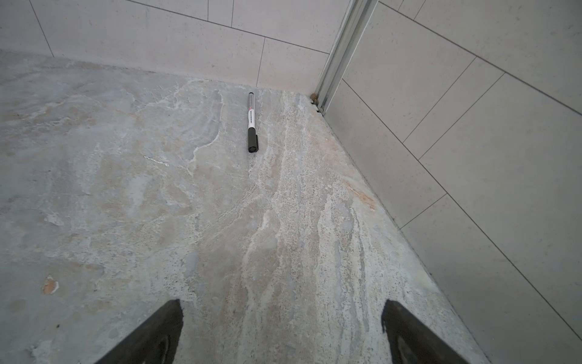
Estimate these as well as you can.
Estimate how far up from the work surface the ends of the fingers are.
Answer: 79 millimeters.
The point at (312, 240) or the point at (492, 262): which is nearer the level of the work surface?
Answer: The point at (312, 240).
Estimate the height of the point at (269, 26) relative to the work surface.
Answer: 95 millimeters.
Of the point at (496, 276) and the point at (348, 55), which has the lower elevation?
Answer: The point at (496, 276).
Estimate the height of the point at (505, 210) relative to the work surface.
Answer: 76 millimeters.
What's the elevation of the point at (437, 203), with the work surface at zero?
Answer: 29 millimeters.
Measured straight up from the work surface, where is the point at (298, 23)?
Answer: 109 millimeters.
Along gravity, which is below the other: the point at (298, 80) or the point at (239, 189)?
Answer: The point at (239, 189).
